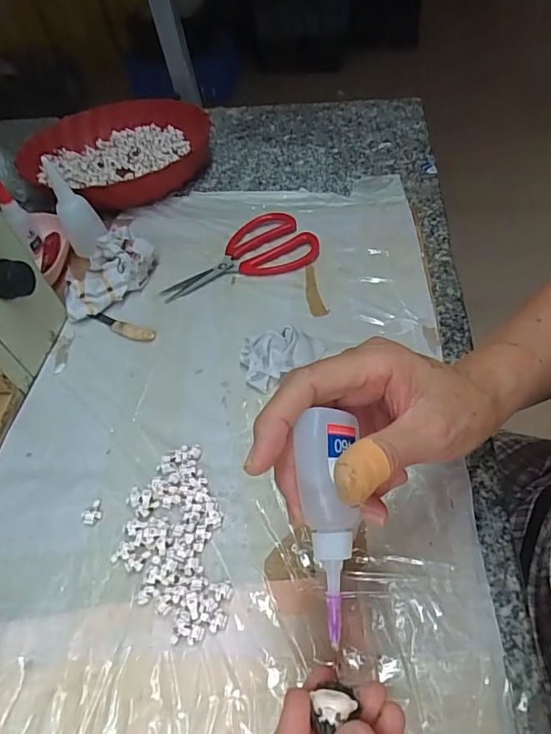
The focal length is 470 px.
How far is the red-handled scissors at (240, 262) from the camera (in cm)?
49.3
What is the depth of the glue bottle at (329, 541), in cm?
19.5
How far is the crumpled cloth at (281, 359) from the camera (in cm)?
39.3
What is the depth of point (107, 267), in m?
0.455
